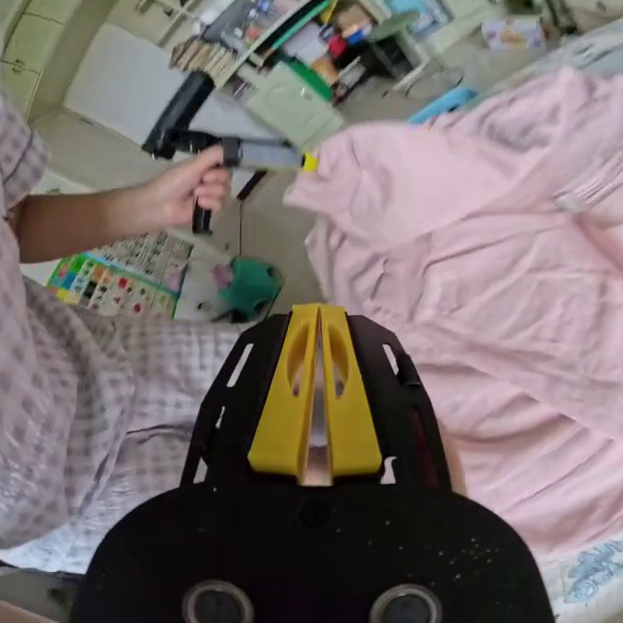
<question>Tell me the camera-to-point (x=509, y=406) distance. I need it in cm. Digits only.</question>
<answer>25.1</answer>
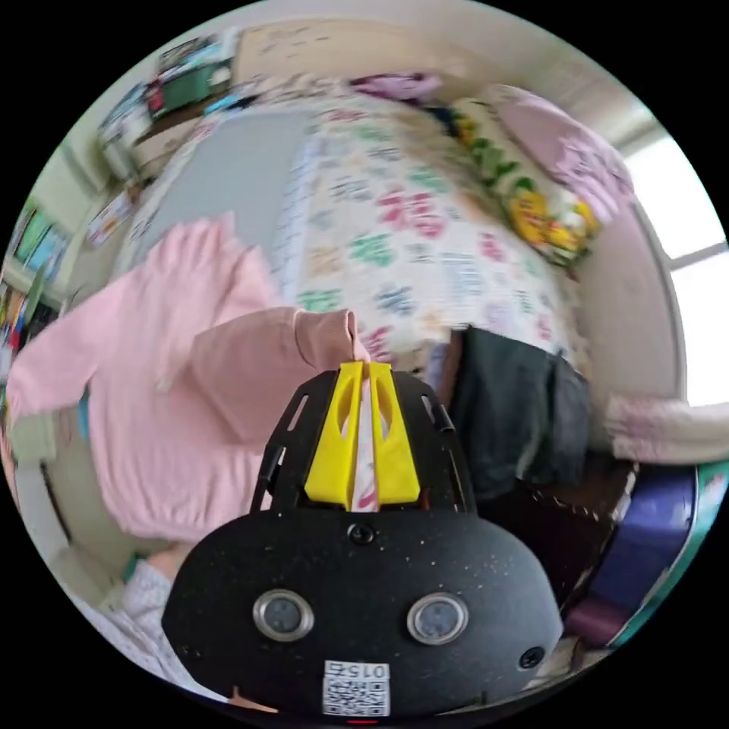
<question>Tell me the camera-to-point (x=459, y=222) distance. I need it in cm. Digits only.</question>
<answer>48.3</answer>
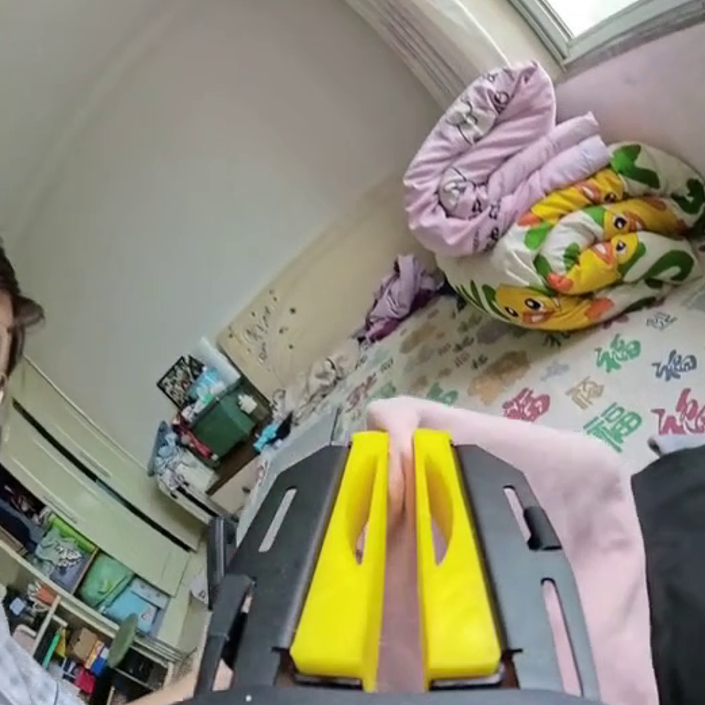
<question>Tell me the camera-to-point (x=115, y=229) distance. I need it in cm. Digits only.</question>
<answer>233.5</answer>
